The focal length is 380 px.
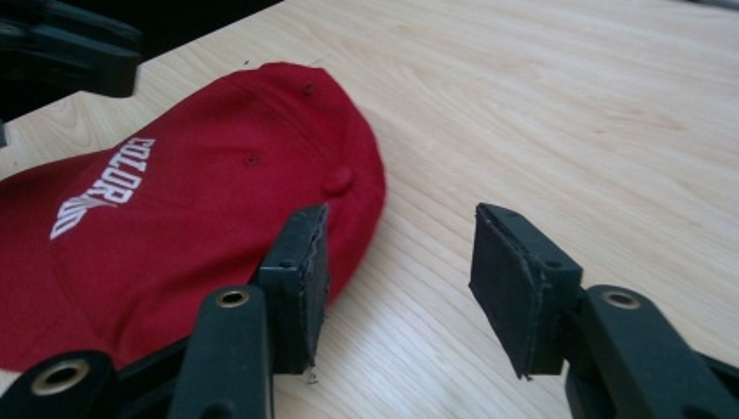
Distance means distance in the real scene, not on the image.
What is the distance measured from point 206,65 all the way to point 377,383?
13.08 inches

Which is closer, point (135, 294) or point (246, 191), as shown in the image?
point (135, 294)

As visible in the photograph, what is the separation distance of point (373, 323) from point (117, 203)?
14.4 cm

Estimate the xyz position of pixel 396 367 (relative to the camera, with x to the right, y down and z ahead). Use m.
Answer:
(0.012, 0.068, 0.162)

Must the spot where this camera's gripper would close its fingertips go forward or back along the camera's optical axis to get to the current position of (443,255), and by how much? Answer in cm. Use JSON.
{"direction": "forward", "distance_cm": 8.4}

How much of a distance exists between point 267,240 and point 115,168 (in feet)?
0.32

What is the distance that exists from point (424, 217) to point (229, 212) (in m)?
0.10

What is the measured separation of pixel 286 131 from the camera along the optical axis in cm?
23.1

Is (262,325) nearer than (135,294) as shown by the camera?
Yes

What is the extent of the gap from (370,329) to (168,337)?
87 millimetres

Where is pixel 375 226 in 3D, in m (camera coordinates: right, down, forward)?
(0.003, 0.009, 0.197)

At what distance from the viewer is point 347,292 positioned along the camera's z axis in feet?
0.62

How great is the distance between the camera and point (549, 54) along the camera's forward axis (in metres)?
0.31

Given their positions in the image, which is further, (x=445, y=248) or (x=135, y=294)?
(x=445, y=248)

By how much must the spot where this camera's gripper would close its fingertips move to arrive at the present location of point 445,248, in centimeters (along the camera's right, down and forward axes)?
(3.1, 1.4, 8.7)

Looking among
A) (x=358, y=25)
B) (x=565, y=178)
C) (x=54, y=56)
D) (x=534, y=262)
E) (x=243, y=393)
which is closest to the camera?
(x=243, y=393)

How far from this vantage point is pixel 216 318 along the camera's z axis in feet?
0.21

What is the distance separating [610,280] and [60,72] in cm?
27.2

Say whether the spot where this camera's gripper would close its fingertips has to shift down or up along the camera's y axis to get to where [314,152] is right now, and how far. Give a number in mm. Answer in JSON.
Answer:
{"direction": "up", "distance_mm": 40}

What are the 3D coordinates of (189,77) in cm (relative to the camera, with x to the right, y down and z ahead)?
(-16.6, -12.2, 34.9)

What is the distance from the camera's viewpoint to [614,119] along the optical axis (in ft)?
0.83

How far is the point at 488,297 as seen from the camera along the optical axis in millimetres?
93

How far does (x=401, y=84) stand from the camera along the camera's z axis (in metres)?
0.30

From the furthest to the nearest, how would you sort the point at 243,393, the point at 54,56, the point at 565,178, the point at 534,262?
the point at 565,178, the point at 54,56, the point at 534,262, the point at 243,393

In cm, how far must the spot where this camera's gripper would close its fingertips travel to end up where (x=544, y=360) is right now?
5.1

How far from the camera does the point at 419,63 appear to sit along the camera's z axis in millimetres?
322

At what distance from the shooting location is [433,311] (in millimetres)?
177
